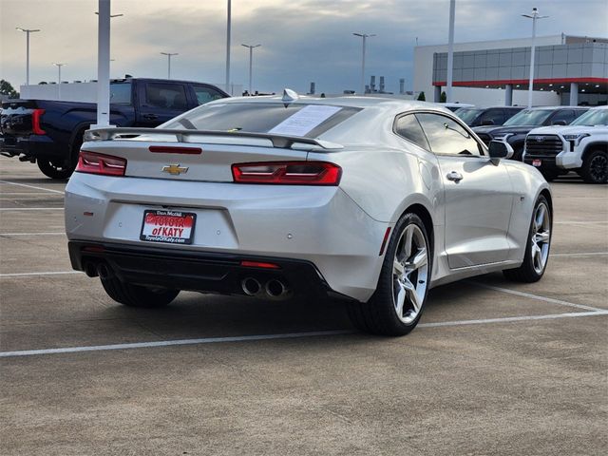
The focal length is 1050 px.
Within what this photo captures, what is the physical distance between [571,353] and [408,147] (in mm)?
1697

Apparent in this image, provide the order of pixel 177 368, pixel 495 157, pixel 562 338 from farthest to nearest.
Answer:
1. pixel 495 157
2. pixel 562 338
3. pixel 177 368

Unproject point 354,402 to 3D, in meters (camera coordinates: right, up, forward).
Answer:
(0.24, -0.81, 4.88)

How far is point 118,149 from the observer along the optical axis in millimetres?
6285

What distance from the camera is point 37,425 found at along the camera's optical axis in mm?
4398

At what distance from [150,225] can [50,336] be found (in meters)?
0.91

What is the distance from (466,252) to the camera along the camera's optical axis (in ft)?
24.5

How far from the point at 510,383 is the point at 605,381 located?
522 millimetres

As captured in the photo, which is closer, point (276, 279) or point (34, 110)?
point (276, 279)

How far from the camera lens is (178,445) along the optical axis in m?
4.16

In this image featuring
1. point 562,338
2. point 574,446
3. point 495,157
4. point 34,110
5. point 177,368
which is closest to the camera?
point 574,446

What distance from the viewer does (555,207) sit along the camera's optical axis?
1770cm

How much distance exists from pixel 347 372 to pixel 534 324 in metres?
2.01

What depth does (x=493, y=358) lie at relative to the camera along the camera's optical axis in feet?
19.4

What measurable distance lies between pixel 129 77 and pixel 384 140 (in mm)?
15703

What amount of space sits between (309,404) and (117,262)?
1.92 m

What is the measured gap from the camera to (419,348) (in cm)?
615

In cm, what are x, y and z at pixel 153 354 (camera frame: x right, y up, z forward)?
(-83, -70, 579)

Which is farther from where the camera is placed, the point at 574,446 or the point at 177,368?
the point at 177,368

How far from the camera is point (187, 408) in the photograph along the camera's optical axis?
4.71 metres

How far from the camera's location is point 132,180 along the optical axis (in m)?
6.21

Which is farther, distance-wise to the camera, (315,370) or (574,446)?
(315,370)

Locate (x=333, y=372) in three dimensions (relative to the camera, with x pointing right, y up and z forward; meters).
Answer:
(0.16, -0.76, 5.48)
